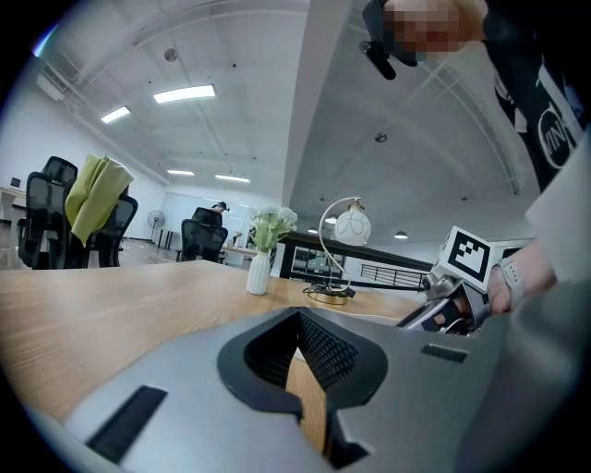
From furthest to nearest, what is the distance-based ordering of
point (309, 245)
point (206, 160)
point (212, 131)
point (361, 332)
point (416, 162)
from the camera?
point (206, 160)
point (212, 131)
point (416, 162)
point (309, 245)
point (361, 332)

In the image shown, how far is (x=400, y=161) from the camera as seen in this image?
2.652 m

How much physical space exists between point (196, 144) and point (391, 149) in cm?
563.9

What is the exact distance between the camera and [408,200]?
3989 mm

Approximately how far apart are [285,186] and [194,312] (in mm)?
2755

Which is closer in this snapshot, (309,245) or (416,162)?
(309,245)

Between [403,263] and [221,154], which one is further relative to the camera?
[221,154]

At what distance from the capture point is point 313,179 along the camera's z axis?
14.396ft

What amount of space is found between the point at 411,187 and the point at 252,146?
16.306 ft

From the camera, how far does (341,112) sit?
1.996 m

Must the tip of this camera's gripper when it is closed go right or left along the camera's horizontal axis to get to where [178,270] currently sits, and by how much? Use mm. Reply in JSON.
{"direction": "left", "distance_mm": 422}

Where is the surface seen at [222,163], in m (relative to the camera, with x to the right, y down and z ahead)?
(-2.833, -2.870, 4.666)

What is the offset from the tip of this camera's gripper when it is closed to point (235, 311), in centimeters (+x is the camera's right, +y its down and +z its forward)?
(-13.6, 10.6, 15.2)

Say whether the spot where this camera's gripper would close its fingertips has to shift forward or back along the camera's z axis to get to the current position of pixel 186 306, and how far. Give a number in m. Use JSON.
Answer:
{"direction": "forward", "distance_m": 0.109}

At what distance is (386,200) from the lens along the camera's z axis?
439.1cm

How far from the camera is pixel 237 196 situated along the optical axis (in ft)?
17.512

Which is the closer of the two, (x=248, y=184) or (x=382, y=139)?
(x=382, y=139)

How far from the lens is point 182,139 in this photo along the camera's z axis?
10.398 feet

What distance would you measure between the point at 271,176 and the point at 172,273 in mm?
5531

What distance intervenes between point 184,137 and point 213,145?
1.027 m

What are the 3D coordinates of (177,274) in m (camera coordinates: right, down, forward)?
(-0.377, 0.122, 0.361)

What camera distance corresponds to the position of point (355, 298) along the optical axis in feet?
1.856

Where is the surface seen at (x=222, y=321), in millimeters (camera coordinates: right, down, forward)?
(-132, 154, 211)

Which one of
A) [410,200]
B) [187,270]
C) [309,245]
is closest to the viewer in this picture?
[187,270]

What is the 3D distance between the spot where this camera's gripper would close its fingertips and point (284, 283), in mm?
547

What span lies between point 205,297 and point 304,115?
62.45 inches

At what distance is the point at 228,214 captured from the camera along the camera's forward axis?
5.115 metres
